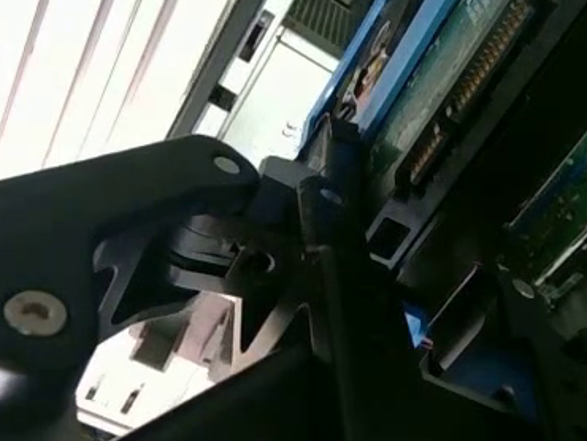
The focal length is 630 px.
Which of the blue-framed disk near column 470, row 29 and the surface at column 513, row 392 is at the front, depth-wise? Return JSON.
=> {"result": "surface at column 513, row 392"}
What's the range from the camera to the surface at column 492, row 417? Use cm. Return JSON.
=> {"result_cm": 8.4}
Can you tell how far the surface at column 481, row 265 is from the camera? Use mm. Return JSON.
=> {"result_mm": 126}
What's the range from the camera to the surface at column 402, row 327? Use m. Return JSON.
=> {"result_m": 0.088}
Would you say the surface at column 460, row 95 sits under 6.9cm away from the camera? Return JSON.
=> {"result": false}
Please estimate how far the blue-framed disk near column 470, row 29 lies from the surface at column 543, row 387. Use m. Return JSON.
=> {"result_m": 0.070}
